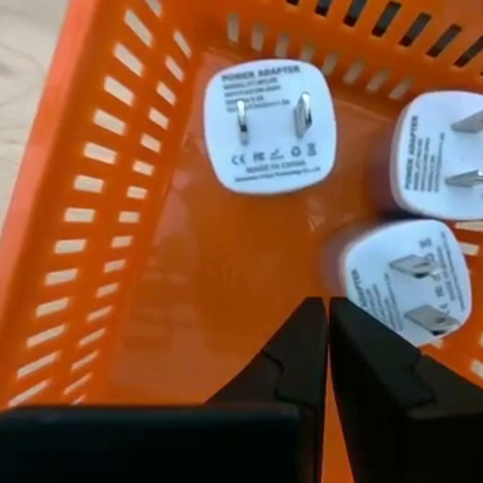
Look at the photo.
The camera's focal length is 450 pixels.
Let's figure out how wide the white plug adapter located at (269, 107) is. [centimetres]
Approximately 3.0 cm

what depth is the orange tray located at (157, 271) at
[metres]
Approximately 0.137 m

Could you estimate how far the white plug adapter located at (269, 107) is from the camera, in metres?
Approximately 0.100 m

